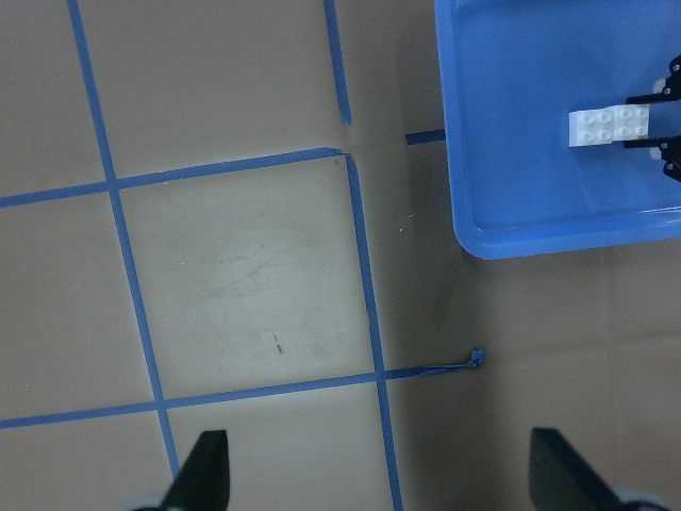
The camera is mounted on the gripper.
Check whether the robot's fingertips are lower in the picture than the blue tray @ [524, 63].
yes
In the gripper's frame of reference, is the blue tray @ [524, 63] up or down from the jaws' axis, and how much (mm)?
208 up
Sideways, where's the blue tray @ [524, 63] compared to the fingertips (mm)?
159 to the right
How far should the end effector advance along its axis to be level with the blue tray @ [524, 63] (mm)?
329
